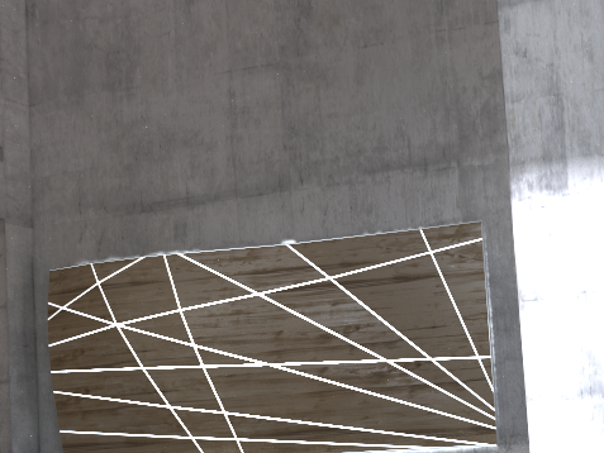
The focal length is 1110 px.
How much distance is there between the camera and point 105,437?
8.43 meters

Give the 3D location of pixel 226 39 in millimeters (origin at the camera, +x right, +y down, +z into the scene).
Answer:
(-553, -1391, 8565)

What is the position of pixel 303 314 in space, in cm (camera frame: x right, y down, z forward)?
(1, 63, 791)

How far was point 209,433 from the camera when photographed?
806cm

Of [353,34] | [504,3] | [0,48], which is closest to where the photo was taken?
[504,3]

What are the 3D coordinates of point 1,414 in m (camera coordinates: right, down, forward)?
(-2.24, 1.42, 8.62)

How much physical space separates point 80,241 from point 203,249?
1.09 meters

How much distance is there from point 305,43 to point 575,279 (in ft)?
15.8

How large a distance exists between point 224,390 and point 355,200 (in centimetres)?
165

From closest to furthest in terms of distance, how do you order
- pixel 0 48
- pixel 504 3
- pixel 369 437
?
1. pixel 504 3
2. pixel 369 437
3. pixel 0 48

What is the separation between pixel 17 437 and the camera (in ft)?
28.2

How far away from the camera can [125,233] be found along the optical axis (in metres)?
8.74

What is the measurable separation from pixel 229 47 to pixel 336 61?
2.92ft

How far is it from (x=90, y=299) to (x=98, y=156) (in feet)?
3.91

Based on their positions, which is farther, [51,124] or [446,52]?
[51,124]

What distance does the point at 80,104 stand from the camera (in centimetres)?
906

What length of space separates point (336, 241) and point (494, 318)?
50.5 inches

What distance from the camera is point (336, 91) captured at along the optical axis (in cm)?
812

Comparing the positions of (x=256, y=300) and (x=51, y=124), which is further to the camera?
(x=51, y=124)

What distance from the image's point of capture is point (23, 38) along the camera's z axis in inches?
368

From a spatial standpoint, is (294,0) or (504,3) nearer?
(504,3)

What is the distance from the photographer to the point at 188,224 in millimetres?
8514

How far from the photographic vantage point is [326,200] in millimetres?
8043
